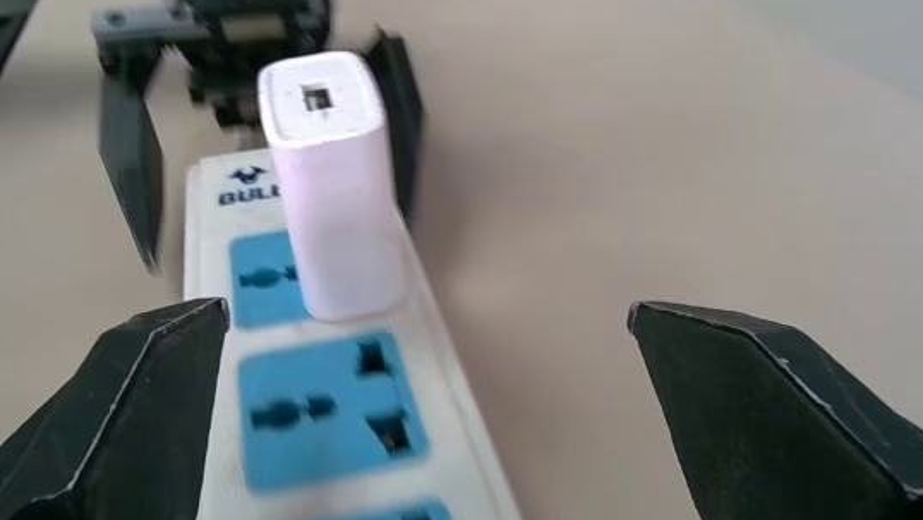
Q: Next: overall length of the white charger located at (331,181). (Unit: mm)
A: 62 millimeters
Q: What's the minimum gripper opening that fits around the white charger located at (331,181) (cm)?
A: 2.5 centimeters
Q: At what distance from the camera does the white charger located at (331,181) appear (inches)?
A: 5.6 inches
